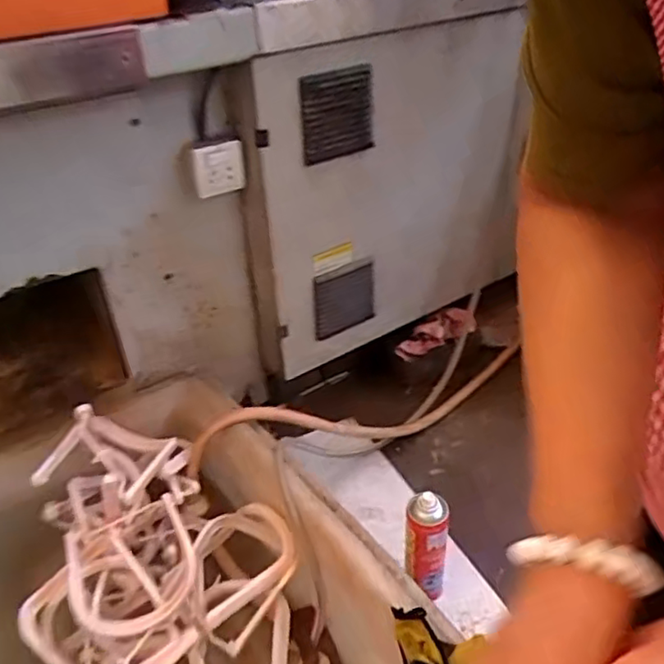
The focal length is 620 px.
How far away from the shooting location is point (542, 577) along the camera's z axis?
0.966 ft

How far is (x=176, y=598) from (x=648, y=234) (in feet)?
2.656

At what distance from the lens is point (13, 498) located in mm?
1081

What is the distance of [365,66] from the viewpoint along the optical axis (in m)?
1.106

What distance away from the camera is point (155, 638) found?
86.9 cm

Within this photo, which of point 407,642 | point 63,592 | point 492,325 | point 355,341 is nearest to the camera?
point 407,642

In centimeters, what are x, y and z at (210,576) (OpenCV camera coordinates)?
(-19.8, 39.7, 100.8)

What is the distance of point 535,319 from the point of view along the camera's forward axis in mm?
336

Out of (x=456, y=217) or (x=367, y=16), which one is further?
(x=456, y=217)

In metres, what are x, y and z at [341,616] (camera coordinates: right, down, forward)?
(0.014, 0.430, 0.944)

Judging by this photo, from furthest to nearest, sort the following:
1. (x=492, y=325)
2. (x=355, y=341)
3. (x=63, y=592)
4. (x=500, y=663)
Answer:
(x=492, y=325) → (x=355, y=341) → (x=63, y=592) → (x=500, y=663)

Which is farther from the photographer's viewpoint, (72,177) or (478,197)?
(478,197)

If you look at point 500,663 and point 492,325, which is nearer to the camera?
point 500,663

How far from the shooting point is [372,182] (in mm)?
1265

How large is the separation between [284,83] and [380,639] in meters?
0.916

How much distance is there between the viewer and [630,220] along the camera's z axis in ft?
1.099

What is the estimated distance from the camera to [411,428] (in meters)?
1.362

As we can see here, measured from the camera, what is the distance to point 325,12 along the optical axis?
1028 mm

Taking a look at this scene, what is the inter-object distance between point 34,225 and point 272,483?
26.84 inches

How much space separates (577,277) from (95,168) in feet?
3.255

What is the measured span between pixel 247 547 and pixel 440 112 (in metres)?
0.907

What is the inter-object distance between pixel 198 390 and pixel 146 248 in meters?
0.311

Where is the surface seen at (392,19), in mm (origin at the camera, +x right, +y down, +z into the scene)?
(109, -560, 1092)
